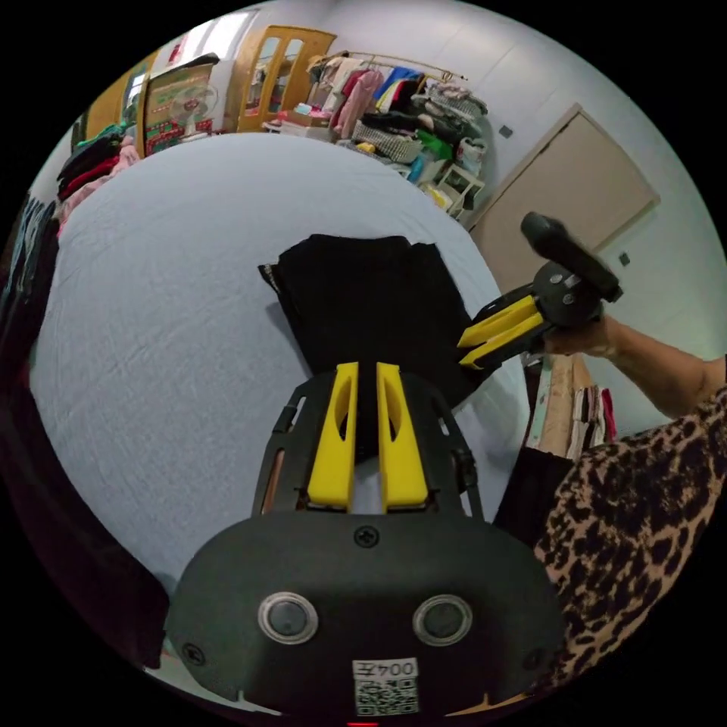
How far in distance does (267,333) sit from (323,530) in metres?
0.22

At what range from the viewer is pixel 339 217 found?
0.34 meters

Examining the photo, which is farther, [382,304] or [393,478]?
[382,304]

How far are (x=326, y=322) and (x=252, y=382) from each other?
10.6cm

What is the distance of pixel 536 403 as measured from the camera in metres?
1.23

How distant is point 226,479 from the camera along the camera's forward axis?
16.3 cm

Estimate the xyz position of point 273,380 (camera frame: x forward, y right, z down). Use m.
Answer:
(0.212, -0.097, 0.010)

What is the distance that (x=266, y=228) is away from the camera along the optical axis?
27.4 centimetres

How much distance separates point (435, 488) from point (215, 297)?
0.29 meters

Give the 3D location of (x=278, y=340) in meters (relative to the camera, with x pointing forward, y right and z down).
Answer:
(0.228, -0.099, -0.034)

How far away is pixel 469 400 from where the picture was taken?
297mm

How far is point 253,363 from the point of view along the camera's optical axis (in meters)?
0.21

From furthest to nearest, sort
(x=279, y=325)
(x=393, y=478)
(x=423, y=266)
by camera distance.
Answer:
(x=423, y=266) > (x=279, y=325) > (x=393, y=478)

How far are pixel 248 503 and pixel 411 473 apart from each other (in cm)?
18.4

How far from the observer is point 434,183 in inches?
57.23

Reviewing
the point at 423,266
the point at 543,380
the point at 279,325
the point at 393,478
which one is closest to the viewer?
the point at 393,478

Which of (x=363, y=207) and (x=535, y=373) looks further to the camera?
(x=535, y=373)

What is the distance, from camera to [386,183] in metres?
0.47

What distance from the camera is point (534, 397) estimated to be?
1310 mm

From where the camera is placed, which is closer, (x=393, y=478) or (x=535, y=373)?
(x=393, y=478)

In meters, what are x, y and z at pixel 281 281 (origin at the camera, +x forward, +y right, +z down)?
(0.223, -0.098, -0.102)

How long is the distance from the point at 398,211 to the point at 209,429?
54.3 cm

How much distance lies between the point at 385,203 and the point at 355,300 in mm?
343
